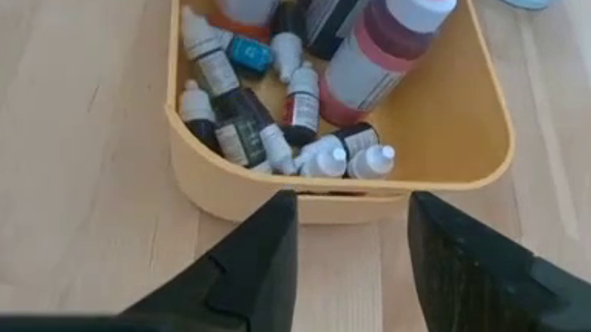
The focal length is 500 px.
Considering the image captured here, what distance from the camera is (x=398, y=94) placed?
285 mm

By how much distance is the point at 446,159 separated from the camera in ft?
0.81

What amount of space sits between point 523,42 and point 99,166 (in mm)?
321

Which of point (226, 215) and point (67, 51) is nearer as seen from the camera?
point (226, 215)

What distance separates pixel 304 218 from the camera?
0.724ft

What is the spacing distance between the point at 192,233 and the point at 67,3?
14.1 centimetres

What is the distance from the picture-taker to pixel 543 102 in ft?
1.17

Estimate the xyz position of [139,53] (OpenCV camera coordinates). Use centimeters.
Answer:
(-8.2, -6.0, 26.4)

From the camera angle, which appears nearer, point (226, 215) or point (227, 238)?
point (227, 238)

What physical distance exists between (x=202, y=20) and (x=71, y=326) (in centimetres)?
23.6

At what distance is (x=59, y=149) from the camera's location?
228 mm

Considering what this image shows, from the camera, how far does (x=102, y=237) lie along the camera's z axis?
0.22m

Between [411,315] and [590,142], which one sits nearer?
[411,315]

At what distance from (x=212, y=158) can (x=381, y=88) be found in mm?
109

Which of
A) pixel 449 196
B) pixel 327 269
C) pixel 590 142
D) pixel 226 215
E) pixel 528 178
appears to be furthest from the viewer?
pixel 590 142

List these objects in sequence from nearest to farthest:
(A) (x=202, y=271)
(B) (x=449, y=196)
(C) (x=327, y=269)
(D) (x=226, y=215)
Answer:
(A) (x=202, y=271) → (D) (x=226, y=215) → (C) (x=327, y=269) → (B) (x=449, y=196)

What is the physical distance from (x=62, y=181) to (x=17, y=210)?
0.83 inches

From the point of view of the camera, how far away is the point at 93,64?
25.3cm

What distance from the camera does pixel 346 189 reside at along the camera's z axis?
18.7cm

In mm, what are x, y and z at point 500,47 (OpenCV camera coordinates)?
(154, -89, 369)

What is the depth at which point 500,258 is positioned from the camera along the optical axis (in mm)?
74

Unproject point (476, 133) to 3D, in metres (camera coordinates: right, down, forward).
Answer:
(0.083, -0.015, 0.229)

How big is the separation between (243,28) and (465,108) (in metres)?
0.12
